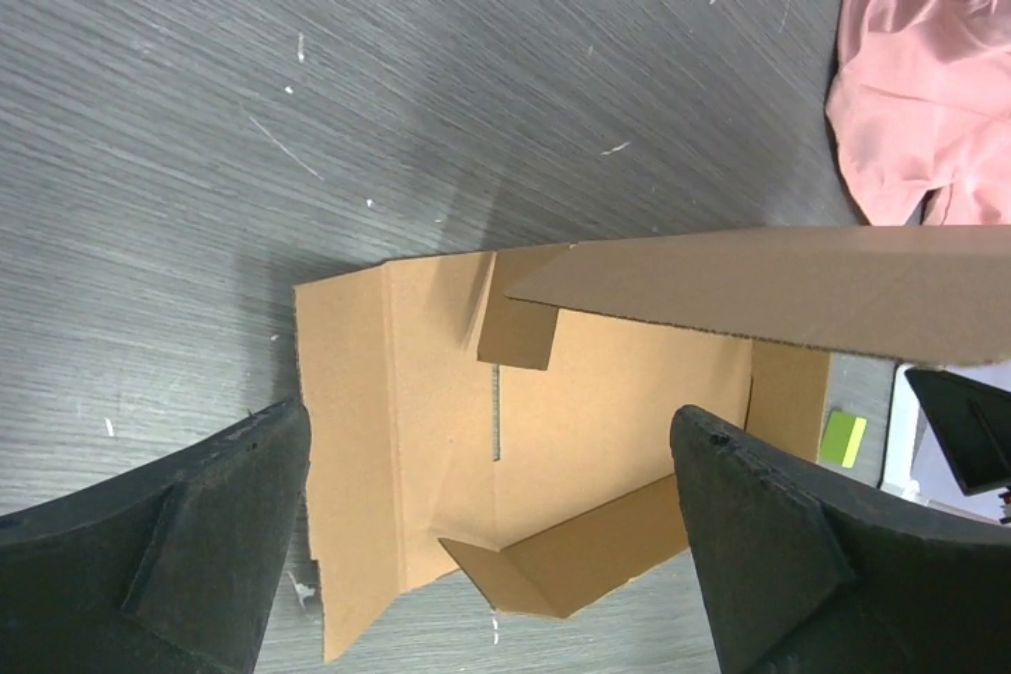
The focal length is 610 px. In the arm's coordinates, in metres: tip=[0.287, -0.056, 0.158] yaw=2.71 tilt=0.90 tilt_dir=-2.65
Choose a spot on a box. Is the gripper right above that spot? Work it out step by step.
Box: at (577, 420)
Going straight down, the gripper lands at: (314, 340)
Gap right in the image ≈ 0.175 m
Gap up in the image ≈ -0.076 m
Image right, in the arm's axes = (cos(yaw), sin(yaw)) = (cos(2.71), sin(2.71)) = (-0.908, 0.418)
Image up, in the arm's axes = (-sin(yaw), cos(yaw)) = (-0.418, -0.908)
Move = gap right × image right + gap up × image up = 0.175 × (-0.908, 0.418) + (-0.076) × (-0.418, -0.908) = (-0.127, 0.142) m
Target = tip + move = (0.287, -0.056) + (-0.127, 0.142) = (0.160, 0.086) m
Distance to move = √((-0.127)² + 0.142²) = 0.191 m
Lined up (within 0.02 m)? 0.191 ≥ 0.02, so no
